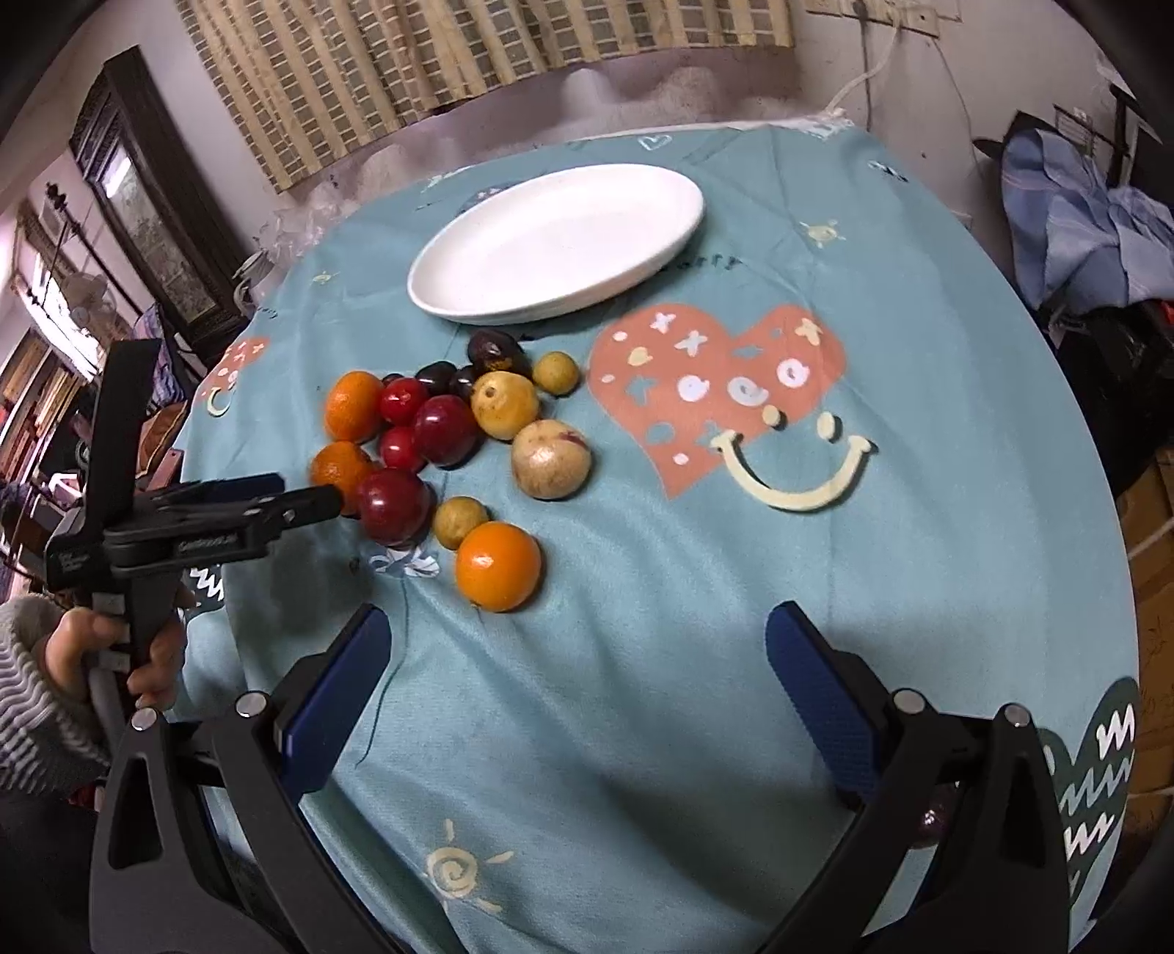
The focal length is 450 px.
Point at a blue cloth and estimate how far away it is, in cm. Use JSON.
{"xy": [605, 743], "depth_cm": 15.4}
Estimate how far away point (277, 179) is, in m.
0.893
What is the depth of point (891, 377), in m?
0.193
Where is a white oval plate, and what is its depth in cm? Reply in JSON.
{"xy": [556, 243], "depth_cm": 35.6}
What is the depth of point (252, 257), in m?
0.818
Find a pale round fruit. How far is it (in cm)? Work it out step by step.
Location: (548, 455)
Opposite edges: (511, 460), (591, 460)
Size in the image = 591 - 511 = 80 px
True size ≈ 3.9 cm
Depth = focal length × true size / size in the image = 450 × 3.9 / 80 = 21.9 cm
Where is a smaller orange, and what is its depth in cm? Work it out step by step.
Location: (499, 558)
Opposite edges: (476, 605), (519, 528)
Size in the image = √((519 - 476)² + (605 - 528)²) = 88 px
True size ≈ 3.8 cm
Depth = focal length × true size / size in the image = 450 × 3.8 / 88 = 19.4 cm
